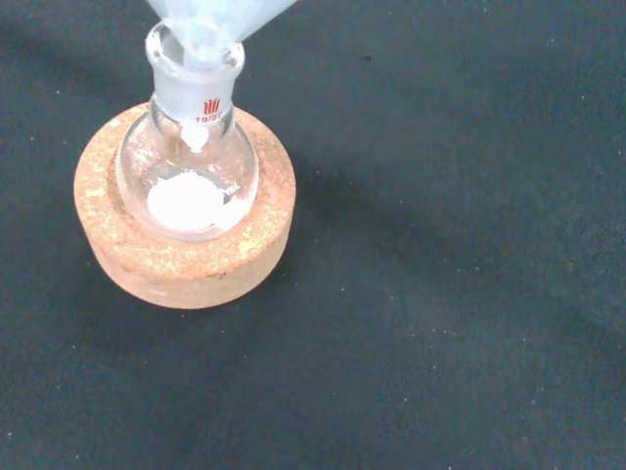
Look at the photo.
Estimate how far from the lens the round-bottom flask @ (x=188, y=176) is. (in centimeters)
About 20.3 cm.
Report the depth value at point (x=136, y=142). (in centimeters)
About 20.3 cm.
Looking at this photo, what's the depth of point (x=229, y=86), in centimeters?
About 17.8 cm.
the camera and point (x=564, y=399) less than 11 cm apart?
No.
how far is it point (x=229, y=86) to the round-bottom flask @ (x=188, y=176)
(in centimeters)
About 3.9 cm.
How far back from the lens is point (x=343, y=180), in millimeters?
About 267 mm.
